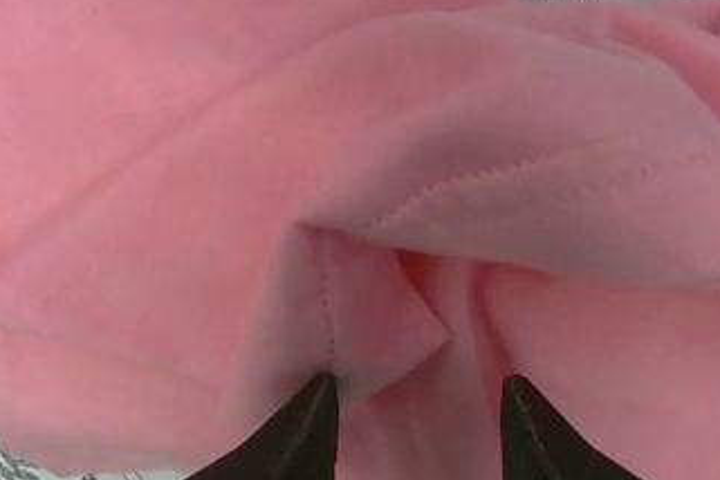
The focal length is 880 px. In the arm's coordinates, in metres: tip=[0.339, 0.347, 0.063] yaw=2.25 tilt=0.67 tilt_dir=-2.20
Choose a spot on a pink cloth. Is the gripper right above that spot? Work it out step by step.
Pink cloth: pixel (106, 90)
Spot straight below the gripper: (428, 374)
Error right in the picture ≈ -0.061 m
Error up in the picture ≈ 0.050 m
Picture right, in the arm's axes = (cos(yaw), sin(yaw)) = (cos(2.25), sin(2.25)) = (-0.628, 0.778)
Picture up, in the arm's axes = (-sin(yaw), cos(yaw)) = (-0.778, -0.628)
Move = error right · picture right + error up · picture up = -0.061 · (-0.628, 0.778) + 0.050 · (-0.778, -0.628) = (-0.001, -0.079) m
New position = tip + move = (0.339, 0.347) + (-0.001, -0.079) = (0.338, 0.268) m
Distance to move = √((-0.001)² + (-0.079)²) = 0.079 m
Lined up (within 0.02 m)? 0.079 ≥ 0.02, so no
